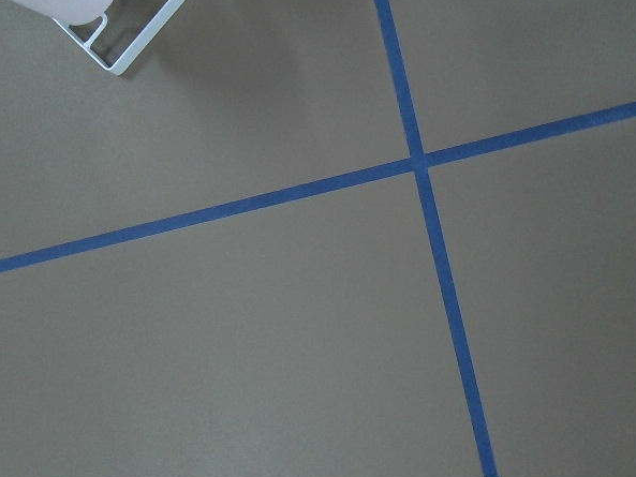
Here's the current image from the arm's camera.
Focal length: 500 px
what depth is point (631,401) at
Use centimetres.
34.0 centimetres or so.
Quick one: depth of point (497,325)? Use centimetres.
Maybe 35.0 centimetres.
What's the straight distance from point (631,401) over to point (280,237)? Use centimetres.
roughly 27.2 centimetres
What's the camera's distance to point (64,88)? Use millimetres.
388 millimetres from the camera.
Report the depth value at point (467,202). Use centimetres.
Around 34.9 centimetres.
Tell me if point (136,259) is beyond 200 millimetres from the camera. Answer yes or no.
Yes.
